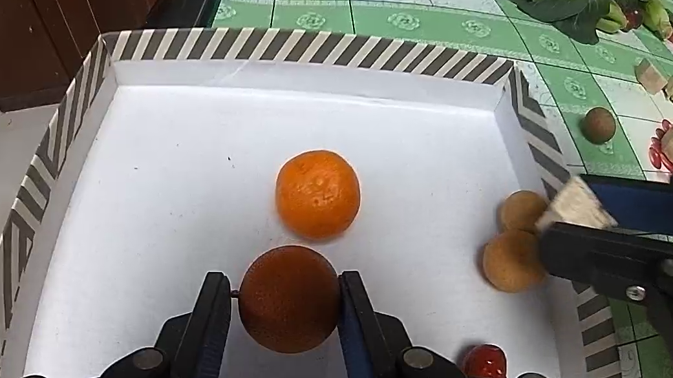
> If this image were shown on a transparent display and viewed from its back, is the brown round fruit @ <597, 124> to the left or right of the small red fruit @ <483, 360>?
(A) left
(B) right
A
> With image x growing to the right, if the target is the dark orange round fruit @ <289, 298> and the gripper is at the small red fruit @ <483, 360>, is the error (target x minus gripper x) negative or positive?
(A) negative
(B) positive
A
> Pulled directly away from the camera, would the brown round fruit @ <597, 124> lead the way ahead of the dark orange round fruit @ <289, 298>?
(A) yes
(B) no
A
> Would the brown round fruit @ <597, 124> need a longer hook than the small red fruit @ <483, 360> to pull it in to the camera?
(A) no
(B) yes
B
> If you ran np.fliplr on the photo, which side would the white tray @ <145, 117> appear on, left or right?
(A) left
(B) right
B
> Hauling the brown round fruit @ <597, 124> over to the dark orange round fruit @ <289, 298>, which side of the brown round fruit @ <597, 124> is the leading side, right or left?
(A) right
(B) left
B
